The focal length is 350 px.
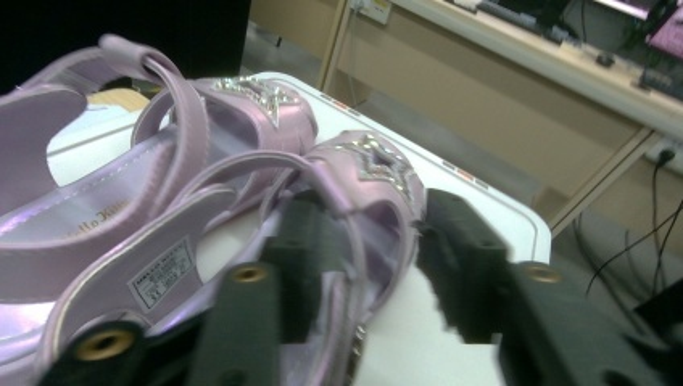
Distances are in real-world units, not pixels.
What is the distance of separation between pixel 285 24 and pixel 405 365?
5.786ft

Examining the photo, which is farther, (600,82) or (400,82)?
(400,82)

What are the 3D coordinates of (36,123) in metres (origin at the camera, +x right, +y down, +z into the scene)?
(-0.099, -0.023, 0.112)

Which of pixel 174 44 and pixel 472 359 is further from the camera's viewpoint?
pixel 174 44

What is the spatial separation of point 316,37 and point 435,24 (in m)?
0.550

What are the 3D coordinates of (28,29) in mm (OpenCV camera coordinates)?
(-740, -387, 826)

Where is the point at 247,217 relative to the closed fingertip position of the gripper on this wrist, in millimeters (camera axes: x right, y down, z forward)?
(-54, 6, 58)

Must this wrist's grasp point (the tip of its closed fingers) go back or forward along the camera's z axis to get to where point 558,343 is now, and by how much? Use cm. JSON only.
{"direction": "back", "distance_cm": 5.9}

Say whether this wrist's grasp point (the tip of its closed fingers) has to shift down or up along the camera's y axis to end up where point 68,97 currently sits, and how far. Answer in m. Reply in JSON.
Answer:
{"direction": "up", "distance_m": 0.038}

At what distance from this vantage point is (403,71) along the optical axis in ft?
4.856

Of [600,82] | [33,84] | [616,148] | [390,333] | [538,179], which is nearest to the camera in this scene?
[33,84]

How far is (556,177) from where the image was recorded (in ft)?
4.630

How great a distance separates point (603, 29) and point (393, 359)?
1.930 meters

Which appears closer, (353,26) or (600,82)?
(600,82)

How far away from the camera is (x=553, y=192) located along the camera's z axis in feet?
5.557

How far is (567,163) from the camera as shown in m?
1.357

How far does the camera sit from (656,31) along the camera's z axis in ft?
4.362

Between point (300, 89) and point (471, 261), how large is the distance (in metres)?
0.236

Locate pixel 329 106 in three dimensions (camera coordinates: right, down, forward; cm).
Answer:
(-0.9, -6.7, 27.4)

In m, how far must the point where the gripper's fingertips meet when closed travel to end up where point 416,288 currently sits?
0.072

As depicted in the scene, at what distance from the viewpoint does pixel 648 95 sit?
3.818ft

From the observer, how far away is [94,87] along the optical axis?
118 millimetres

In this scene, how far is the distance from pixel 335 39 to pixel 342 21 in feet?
0.275

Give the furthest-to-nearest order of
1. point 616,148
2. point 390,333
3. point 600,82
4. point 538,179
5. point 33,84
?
point 538,179
point 616,148
point 600,82
point 390,333
point 33,84

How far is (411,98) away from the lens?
5.030 feet

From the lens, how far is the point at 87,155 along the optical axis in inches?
6.71

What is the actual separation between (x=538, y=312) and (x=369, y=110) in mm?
2196
